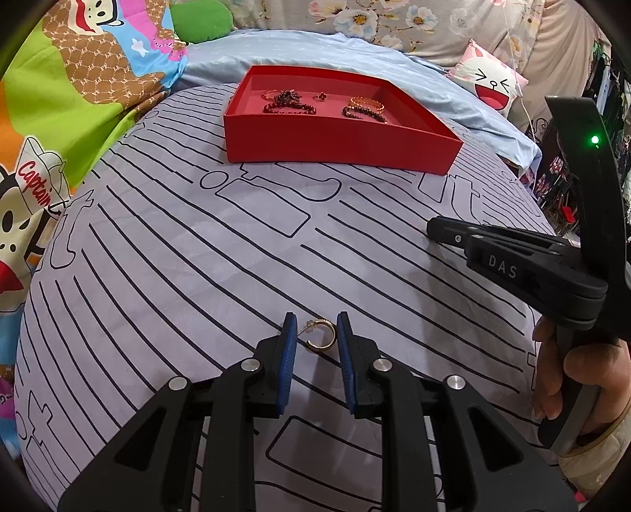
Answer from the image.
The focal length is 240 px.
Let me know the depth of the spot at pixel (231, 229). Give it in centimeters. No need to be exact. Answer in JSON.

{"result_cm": 16}

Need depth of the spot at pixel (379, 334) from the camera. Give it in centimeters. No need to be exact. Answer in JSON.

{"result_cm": 13}

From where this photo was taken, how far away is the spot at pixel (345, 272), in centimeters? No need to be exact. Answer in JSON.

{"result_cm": 16}

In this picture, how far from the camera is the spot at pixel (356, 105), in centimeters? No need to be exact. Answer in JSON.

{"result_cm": 32}

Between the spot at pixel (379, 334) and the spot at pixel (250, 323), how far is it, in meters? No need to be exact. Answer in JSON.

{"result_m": 0.08}

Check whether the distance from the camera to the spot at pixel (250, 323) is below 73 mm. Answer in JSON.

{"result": false}

